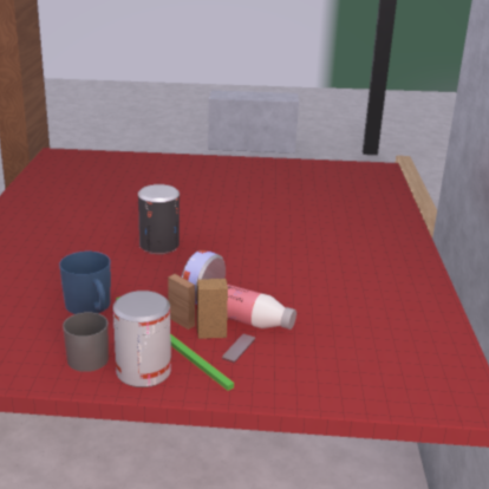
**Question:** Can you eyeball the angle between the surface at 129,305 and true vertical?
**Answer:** 90 degrees

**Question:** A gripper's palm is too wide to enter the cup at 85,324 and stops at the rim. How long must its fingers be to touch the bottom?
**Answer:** 5 cm

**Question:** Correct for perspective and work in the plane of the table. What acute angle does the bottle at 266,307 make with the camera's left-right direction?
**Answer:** 25 degrees

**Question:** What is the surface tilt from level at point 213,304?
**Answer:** 90 degrees

